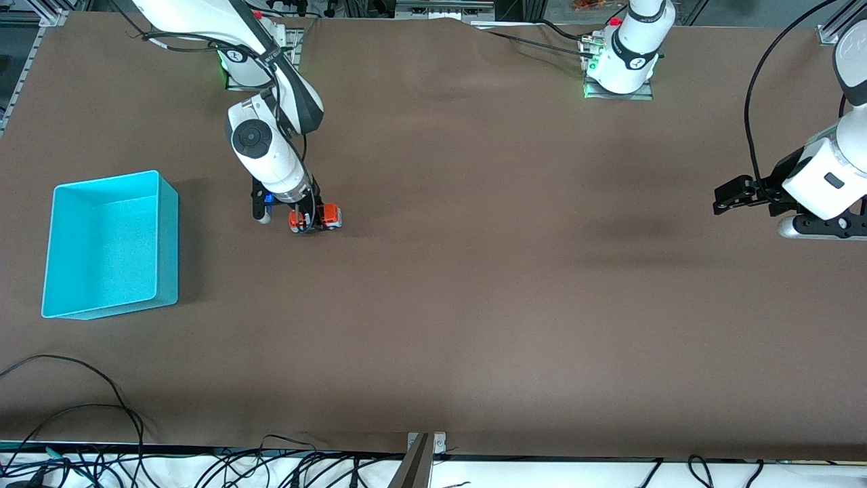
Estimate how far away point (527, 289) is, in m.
1.07
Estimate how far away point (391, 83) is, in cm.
124.5
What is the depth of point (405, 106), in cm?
122.0
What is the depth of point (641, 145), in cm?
119.1
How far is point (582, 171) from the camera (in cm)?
116.7
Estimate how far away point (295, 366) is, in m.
1.01
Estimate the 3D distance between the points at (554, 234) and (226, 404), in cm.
86.7
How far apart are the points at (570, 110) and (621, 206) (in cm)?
30.7
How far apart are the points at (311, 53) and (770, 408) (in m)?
1.47
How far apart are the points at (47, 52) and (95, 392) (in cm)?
102.1
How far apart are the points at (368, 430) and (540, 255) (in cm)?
57.0
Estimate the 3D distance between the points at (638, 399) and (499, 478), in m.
0.36
